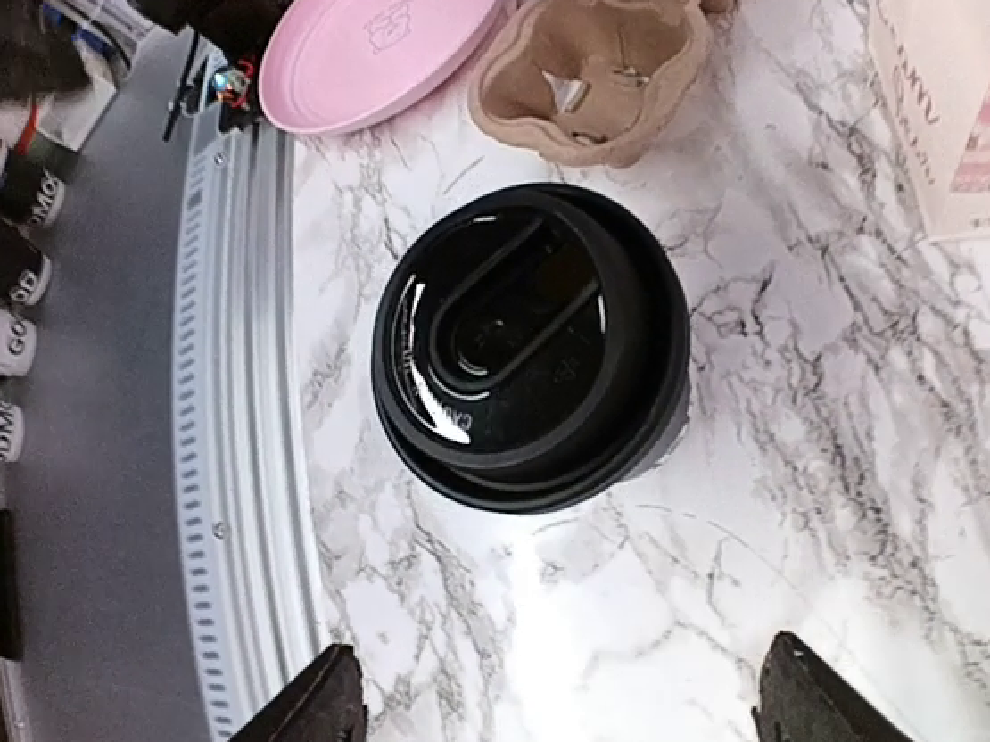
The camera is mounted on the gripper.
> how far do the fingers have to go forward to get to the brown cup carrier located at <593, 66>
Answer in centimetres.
27.6 cm
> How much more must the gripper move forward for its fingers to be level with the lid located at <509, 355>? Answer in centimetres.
7.0 cm
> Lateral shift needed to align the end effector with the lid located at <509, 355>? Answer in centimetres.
left 1.2 cm
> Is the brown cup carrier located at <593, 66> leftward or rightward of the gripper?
right
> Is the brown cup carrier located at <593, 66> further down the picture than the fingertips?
no
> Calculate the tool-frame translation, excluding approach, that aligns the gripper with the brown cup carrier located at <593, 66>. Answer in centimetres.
right 2.0 cm, then up 9.8 cm
